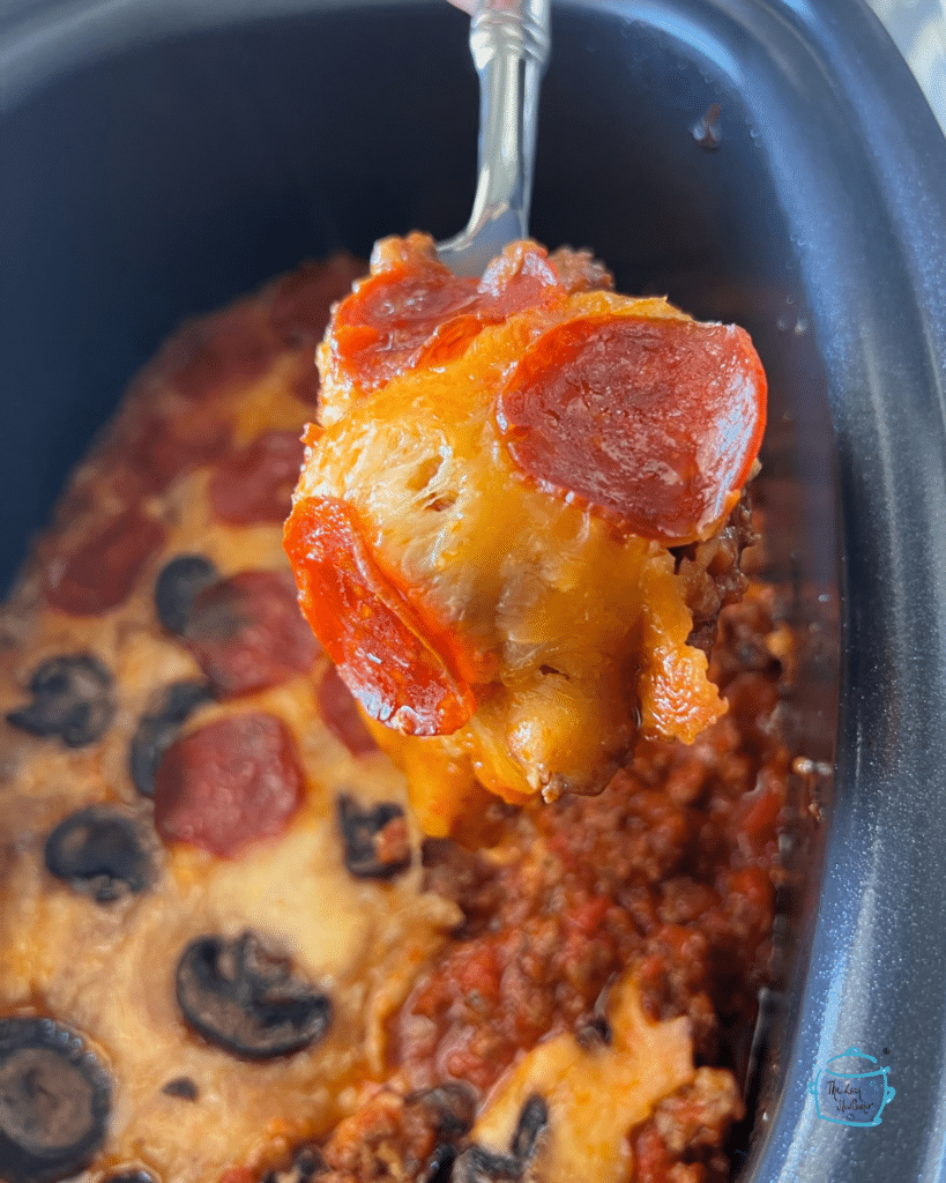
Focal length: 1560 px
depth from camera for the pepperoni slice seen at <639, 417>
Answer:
17.2 cm
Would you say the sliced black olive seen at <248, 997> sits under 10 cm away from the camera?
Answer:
No
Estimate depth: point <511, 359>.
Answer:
17.3 cm
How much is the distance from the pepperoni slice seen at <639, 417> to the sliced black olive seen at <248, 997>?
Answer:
9.9 cm
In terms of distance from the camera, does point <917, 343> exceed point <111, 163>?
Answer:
No
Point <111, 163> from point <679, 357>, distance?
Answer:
11.8 cm
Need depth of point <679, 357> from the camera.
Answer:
17.5 cm
